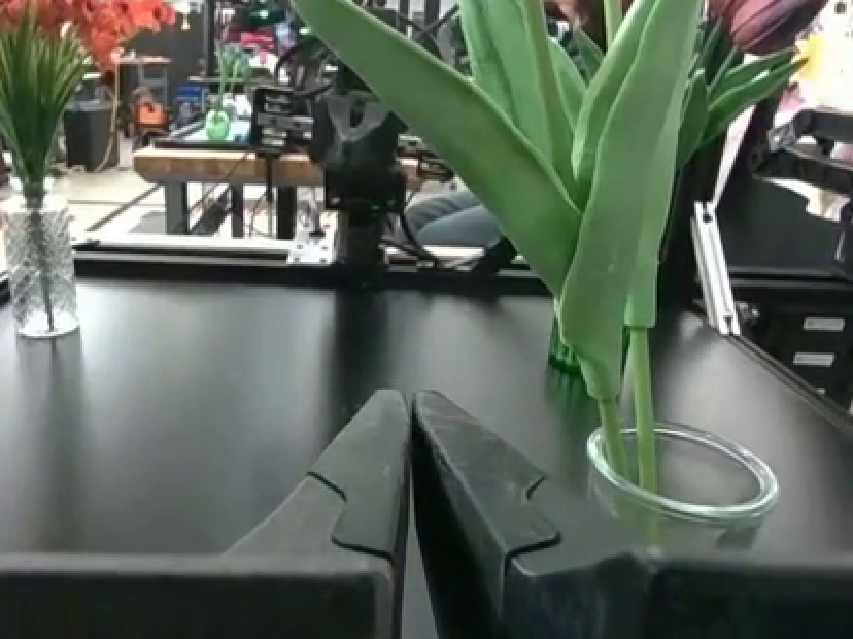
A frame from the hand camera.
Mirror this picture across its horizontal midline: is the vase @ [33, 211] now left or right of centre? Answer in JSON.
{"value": "left"}
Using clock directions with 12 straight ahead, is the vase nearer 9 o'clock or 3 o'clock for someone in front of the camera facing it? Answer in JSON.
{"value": "3 o'clock"}
